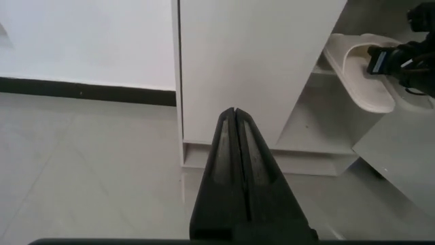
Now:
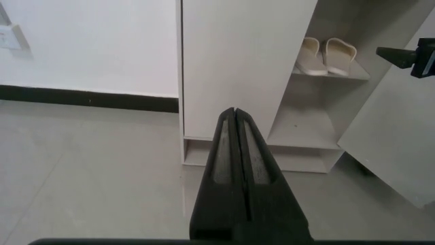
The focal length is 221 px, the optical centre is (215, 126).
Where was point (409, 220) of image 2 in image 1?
[425, 231]
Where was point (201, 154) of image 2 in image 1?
[201, 156]
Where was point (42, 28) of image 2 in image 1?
[20, 11]
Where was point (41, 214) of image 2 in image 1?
[29, 221]
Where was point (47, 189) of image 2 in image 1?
[36, 193]
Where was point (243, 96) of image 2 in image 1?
[251, 99]
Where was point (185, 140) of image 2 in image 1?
[184, 143]
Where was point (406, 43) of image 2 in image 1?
out of view
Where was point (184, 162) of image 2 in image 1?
[183, 164]
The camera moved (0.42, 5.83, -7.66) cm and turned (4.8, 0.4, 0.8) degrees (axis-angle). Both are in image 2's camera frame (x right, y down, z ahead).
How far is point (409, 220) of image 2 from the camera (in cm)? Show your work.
In image 1: (425, 231)
Lens distortion: too large to triangulate
Estimated depth ≈ 74.4 cm
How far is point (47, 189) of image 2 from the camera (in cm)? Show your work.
In image 1: (36, 193)
Lens distortion: small
Without the rotation = (36, 193) rotated by (-4.8, -0.4, -0.8) degrees = (29, 217)
Disparity in y = 217 - 189 = 28 px
Pixels from centre = 217 - 126 = 91 px
Depth = (focal length * move down - pixels from centre * move ahead) / disparity = (221 * 5.83 - 91 * (-7.66)) / 28 = (1288.43 - (-697.06)) / 28 = 1985.49 / 28 = 70.9 cm
